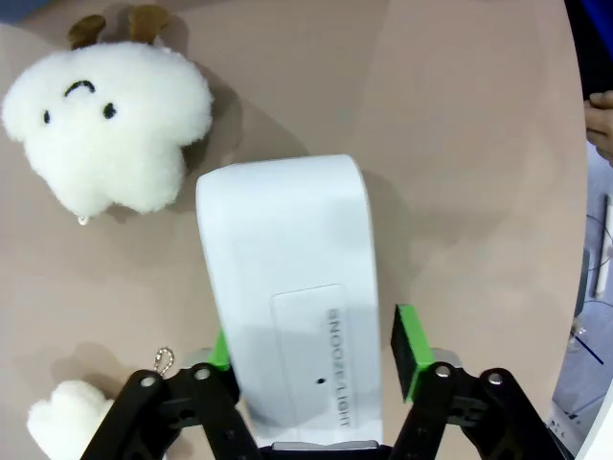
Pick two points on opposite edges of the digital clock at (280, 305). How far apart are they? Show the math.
Actual span ≈ 4.8 cm
Edges: (218, 312), (378, 296)
Apparent span = √((378 - 218)² + (312 - 296)²) = 161 px
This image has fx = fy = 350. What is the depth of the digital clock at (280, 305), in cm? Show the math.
Depth = focal length · actual span / apparent span = 350 · 4.8 / 161 = 10.4 cm
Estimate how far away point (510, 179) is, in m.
0.166
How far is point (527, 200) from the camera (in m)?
0.169
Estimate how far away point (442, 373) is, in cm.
9.9
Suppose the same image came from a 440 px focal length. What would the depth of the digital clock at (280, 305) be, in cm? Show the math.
Depth = focal length · actual span / apparent span = 440 · 4.8 / 161 = 13.1 cm
